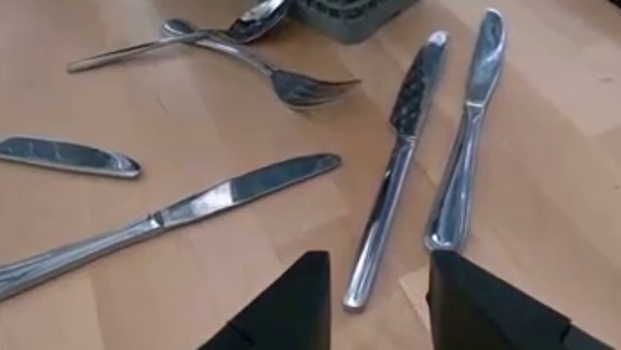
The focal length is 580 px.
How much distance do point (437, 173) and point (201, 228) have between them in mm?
133

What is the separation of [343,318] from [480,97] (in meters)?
0.168

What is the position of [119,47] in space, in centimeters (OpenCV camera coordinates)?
(-14.5, -9.7, 44.6)

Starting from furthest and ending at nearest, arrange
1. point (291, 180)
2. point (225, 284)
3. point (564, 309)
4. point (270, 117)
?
point (270, 117), point (291, 180), point (225, 284), point (564, 309)

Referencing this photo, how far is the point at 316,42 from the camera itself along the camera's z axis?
1.379ft

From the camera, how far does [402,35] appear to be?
41.2 cm

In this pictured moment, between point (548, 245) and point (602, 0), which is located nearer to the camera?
point (548, 245)

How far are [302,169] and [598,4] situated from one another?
249 mm

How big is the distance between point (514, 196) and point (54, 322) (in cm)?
24.4

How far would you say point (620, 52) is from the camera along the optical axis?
37.0 cm

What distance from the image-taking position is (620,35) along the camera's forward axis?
15.02 inches

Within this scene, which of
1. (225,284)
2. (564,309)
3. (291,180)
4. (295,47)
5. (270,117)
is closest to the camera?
(564,309)

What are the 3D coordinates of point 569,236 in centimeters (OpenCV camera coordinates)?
(12.9, 3.0, 28.6)

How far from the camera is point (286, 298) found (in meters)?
0.082

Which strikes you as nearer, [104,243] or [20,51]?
[104,243]

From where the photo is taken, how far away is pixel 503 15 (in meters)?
0.412

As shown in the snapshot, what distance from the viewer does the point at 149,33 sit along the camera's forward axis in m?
0.454

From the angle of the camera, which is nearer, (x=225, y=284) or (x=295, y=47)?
(x=225, y=284)

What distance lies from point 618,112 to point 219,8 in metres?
0.299

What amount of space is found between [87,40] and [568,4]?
1.184 feet

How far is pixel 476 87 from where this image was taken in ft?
1.194

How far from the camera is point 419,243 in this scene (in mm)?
295

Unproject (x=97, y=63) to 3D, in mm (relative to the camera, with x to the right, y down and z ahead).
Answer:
(-156, -82, 433)
